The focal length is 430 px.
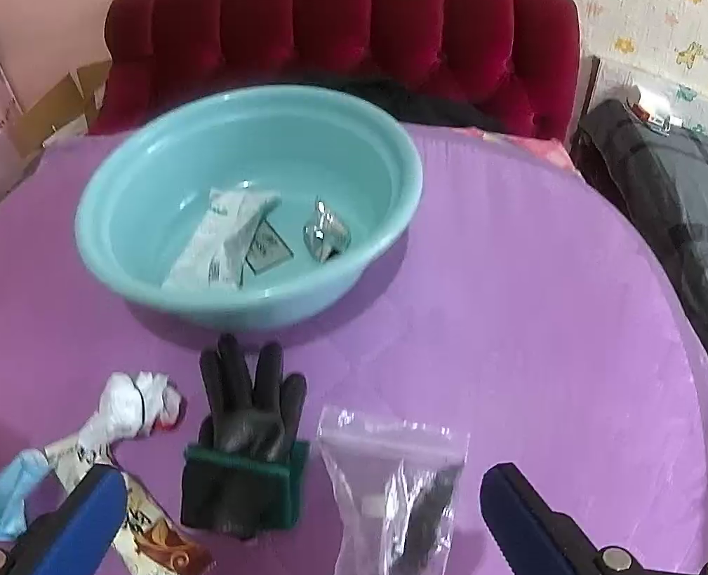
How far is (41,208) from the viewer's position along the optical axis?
0.428 meters

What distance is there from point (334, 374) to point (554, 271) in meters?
0.220

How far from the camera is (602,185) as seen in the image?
43.27 inches

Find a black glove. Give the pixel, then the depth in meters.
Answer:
(244, 438), 0.238 meters

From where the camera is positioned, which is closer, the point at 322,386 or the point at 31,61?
the point at 322,386

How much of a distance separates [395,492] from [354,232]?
0.233 metres

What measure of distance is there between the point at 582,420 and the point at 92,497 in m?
0.308

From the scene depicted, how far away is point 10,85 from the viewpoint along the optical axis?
109.1 cm

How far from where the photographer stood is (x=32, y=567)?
51 millimetres

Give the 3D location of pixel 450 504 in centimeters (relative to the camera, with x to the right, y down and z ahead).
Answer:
(6.2, 13.0, 23.5)

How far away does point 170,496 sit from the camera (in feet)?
0.812

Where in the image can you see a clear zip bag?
[396,522]

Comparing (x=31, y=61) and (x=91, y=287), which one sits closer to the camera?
(x=91, y=287)

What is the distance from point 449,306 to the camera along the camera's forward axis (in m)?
0.343

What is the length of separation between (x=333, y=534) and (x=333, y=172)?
1.027 ft

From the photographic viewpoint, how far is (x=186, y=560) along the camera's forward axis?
209 mm

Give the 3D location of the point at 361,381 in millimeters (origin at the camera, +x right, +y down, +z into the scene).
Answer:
(5, 67, 303)

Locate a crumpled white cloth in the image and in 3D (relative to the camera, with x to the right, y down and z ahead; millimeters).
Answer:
(135,411), at (-146, 81, 254)

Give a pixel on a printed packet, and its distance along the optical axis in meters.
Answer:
(156, 550), 0.206 meters

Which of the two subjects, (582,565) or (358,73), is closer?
(582,565)

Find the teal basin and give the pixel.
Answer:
(147, 269)

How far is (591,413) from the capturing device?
0.279 meters
